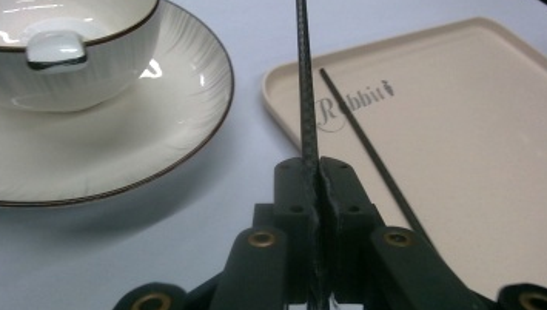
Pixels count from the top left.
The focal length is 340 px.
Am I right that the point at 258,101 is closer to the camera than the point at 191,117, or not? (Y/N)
N

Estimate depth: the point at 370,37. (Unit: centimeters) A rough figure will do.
35 centimeters

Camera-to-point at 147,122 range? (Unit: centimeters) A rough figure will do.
21 centimeters

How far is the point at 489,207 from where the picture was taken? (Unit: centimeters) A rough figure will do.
24 centimeters

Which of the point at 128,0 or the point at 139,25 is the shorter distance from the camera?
the point at 139,25

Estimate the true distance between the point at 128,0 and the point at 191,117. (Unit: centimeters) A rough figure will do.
7 centimeters

